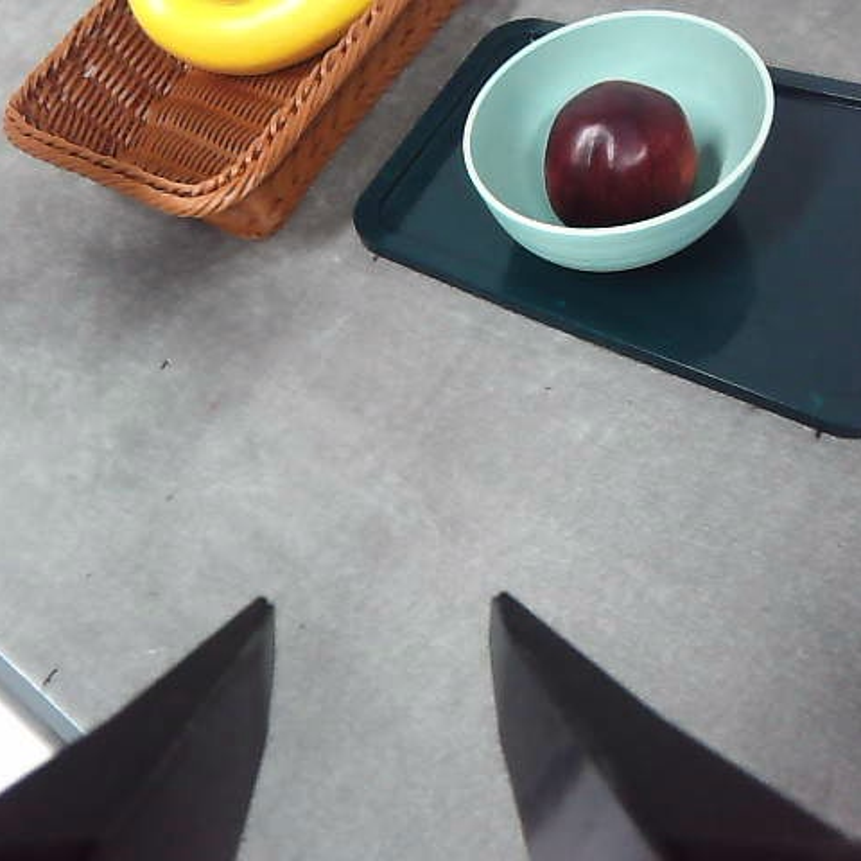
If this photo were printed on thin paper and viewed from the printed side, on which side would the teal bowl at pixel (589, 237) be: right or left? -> Right.
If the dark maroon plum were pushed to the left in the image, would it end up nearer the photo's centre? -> Yes.
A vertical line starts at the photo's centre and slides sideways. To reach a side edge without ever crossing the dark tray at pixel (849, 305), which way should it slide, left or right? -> Left.
